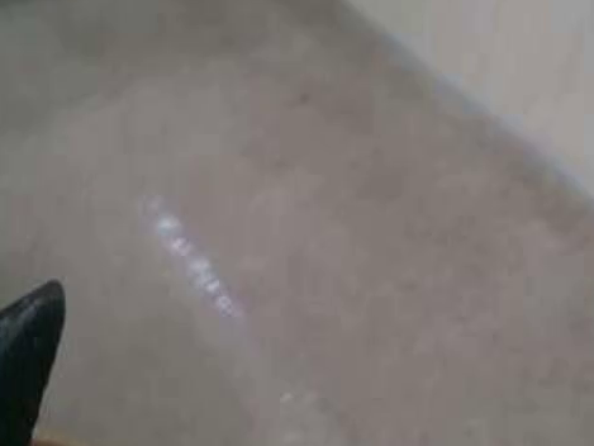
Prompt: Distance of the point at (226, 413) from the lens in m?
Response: about 0.457m

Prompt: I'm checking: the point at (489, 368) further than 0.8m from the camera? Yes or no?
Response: no

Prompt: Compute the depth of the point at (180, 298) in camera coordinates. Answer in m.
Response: about 0.529m

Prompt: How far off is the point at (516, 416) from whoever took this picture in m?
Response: about 0.517m

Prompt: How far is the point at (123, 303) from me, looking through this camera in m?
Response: about 0.512m

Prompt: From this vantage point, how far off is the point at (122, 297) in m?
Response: about 0.518m

